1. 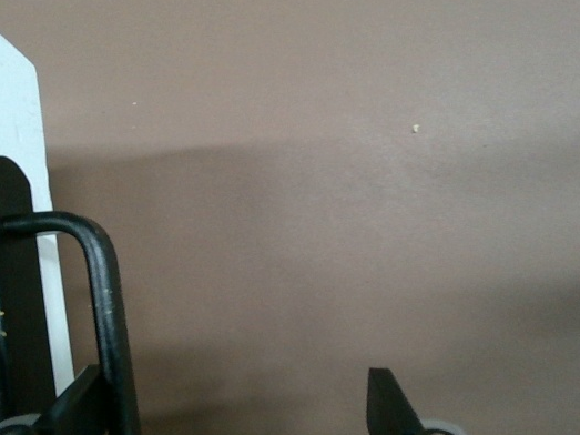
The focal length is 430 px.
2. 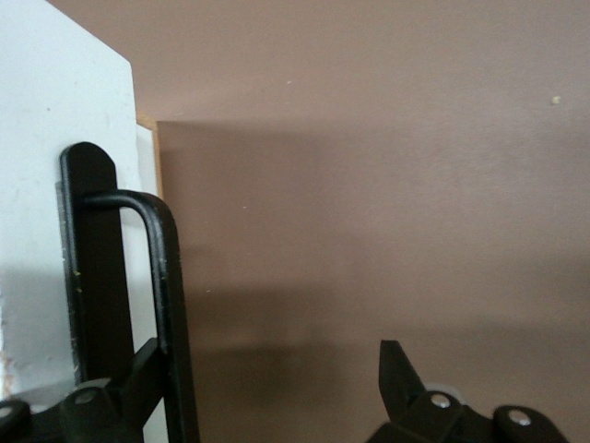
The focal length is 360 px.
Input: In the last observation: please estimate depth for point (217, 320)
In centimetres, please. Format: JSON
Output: {"estimate_cm": 29.8}
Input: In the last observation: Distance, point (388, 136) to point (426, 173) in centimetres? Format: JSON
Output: {"estimate_cm": 4.0}
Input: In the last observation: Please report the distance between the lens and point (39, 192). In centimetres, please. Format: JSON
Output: {"estimate_cm": 14.0}
